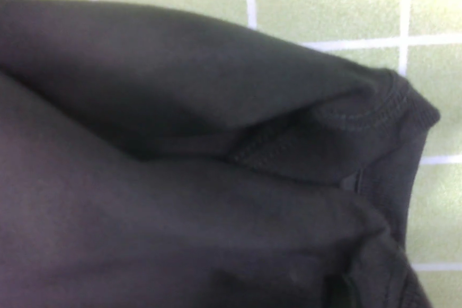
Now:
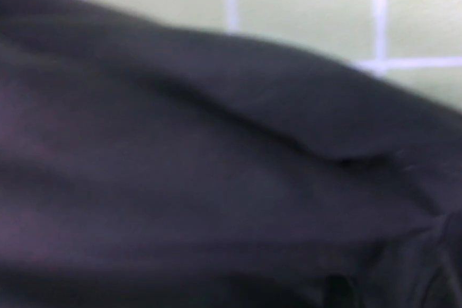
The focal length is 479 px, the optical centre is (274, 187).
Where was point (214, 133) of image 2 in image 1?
[64, 121]
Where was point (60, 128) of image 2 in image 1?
out of view
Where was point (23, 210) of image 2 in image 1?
out of view
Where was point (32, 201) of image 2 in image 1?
out of view
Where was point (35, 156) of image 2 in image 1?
out of view
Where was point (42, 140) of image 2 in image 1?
out of view
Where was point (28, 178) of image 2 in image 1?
out of view
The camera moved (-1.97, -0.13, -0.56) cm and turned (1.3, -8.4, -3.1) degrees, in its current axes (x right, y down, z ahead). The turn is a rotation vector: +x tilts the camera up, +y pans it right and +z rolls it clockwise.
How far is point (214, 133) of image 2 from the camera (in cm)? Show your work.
Same point in image 1: (64, 121)
Lens distortion: small
Corrected for the turn = (64, 121) rotated by (-1.3, 8.4, 3.1) degrees = (147, 126)
Disparity in x = 147 - 214 = -67 px
Pixels from centre = 147 - 274 = -127 px
Depth = (focal length × move right - pixels from centre × move ahead) / disparity = (479 × (-1.97) - (-127) × (-0.56)) / (-67) = (-943.63 - 71.12) / (-67) = -1014.75 / (-67) = 15.1 cm
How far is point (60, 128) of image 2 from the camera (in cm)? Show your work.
Same point in image 1: out of view, so can't triangulate
Estimated depth ≈ 15.6 cm
